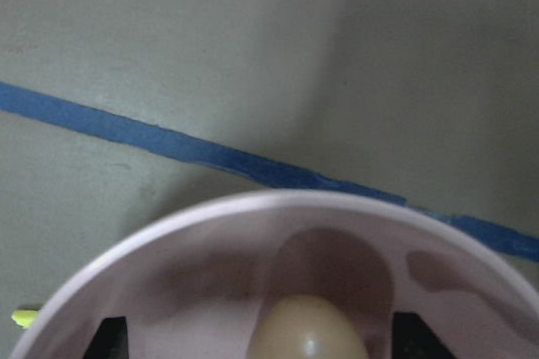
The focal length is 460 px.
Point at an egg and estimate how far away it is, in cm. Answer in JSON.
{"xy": [306, 353], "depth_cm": 14.9}
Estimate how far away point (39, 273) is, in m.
0.18
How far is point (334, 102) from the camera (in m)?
0.17
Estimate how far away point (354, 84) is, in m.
0.17
